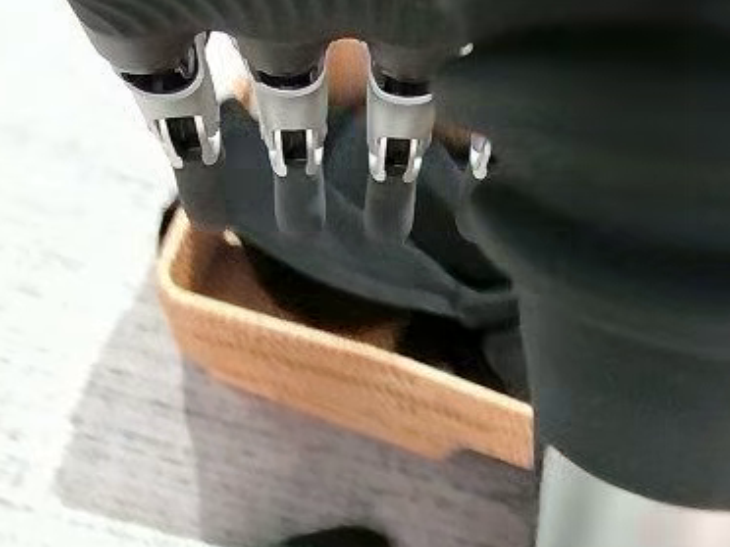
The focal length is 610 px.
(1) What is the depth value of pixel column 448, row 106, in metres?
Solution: around 0.064 metres
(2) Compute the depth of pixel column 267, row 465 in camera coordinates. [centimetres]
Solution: around 57.4 centimetres
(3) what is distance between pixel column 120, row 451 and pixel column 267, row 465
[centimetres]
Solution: around 14.1 centimetres
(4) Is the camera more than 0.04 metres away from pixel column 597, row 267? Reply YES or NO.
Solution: YES
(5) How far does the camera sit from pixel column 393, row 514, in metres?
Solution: around 0.575 metres
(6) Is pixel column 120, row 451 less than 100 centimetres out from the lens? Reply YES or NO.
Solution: YES
